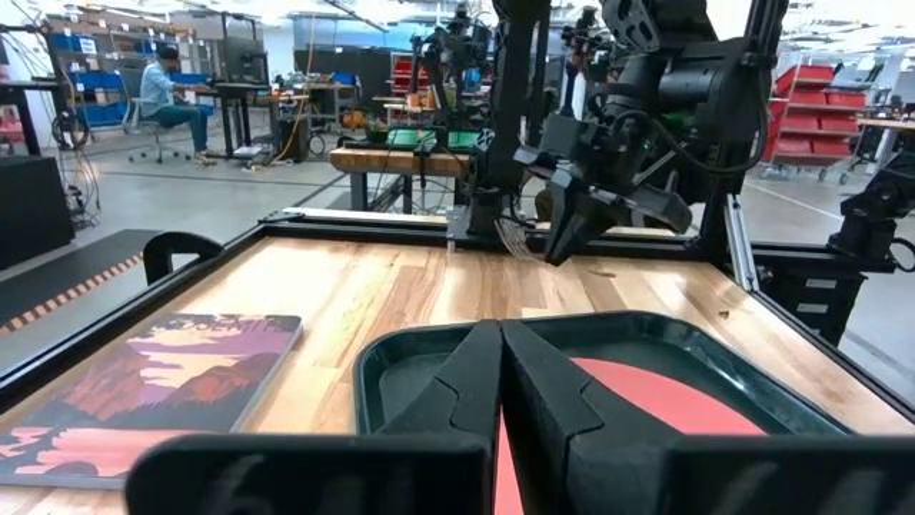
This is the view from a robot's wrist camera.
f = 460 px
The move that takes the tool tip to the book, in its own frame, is 252 mm left, 173 mm down and 229 mm forward.
